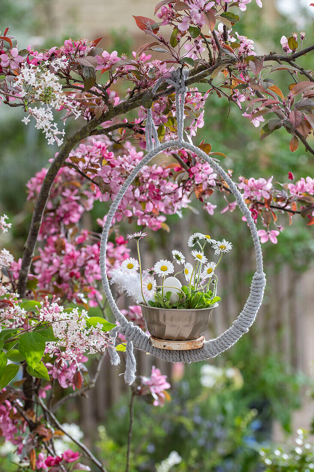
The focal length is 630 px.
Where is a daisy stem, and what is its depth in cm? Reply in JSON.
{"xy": [140, 269], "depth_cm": 79.9}
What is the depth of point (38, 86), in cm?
75.7
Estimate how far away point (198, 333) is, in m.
0.768
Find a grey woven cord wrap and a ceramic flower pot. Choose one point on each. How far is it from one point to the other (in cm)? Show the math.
Grey woven cord wrap: at (258, 276), depth ≈ 73.8 cm
Ceramic flower pot: at (176, 322), depth ≈ 75.0 cm
Difference in the image plane ≈ 11.1 cm
Depth difference = 75.0 - 73.8 = 1.2 cm
Total distance = √(difference in the image plane² + depth difference²) = √(11.1² + 1.2²) = 11.2 cm
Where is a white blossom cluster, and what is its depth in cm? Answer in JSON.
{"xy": [45, 95], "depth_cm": 76.0}
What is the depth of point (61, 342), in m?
0.789
